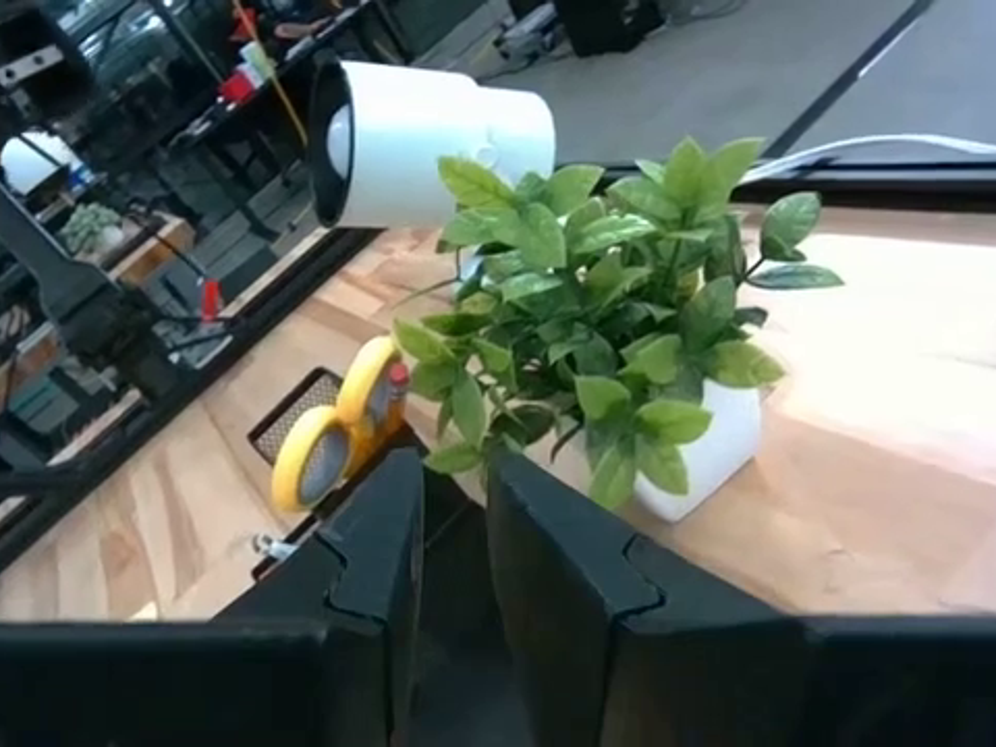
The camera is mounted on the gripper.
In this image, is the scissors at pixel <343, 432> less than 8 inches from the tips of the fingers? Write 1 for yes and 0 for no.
1
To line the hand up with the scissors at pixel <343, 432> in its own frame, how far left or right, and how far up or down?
left by 1.3 inches; down by 2.5 inches
